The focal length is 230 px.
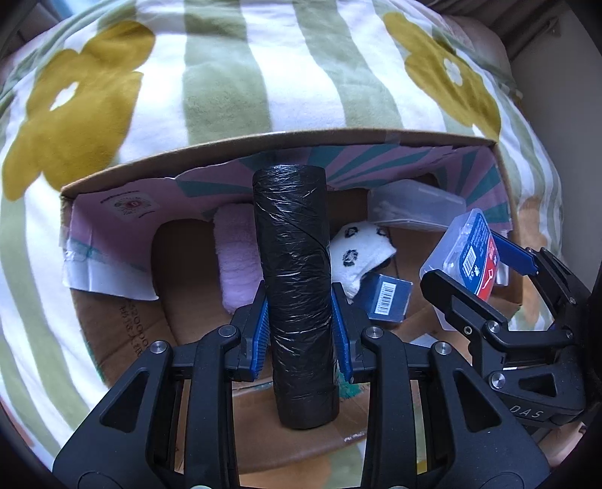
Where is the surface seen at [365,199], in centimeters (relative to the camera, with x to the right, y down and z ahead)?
(5.8, -2.9, 20.6)

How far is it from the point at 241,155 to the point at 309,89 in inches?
5.23

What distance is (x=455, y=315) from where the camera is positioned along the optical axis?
0.086 m

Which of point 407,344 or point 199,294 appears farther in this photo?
point 199,294

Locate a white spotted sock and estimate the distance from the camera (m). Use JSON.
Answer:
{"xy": [358, 248], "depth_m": 0.172}

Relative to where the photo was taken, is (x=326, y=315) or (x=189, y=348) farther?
(x=326, y=315)

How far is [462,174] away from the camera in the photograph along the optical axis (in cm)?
19.4

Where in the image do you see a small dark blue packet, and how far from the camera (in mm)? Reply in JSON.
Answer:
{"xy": [389, 296], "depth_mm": 176}

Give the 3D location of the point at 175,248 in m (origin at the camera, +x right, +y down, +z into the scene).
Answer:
(-0.097, 0.013, 0.159)

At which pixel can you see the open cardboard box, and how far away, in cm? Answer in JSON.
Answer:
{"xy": [263, 145], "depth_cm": 9.6}

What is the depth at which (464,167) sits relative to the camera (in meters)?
0.188

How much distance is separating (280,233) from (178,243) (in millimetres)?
106

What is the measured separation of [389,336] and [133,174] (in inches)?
4.87

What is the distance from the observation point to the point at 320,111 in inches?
7.32

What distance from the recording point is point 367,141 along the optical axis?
0.113 meters

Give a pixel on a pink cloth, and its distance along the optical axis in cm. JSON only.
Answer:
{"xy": [235, 252], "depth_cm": 14.4}

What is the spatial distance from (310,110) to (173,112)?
0.118 m

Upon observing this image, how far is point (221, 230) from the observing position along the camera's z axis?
14.2 cm

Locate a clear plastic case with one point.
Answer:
(414, 205)

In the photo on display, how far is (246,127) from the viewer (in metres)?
0.173

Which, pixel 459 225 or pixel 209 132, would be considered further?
pixel 209 132

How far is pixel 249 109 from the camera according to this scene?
0.558ft
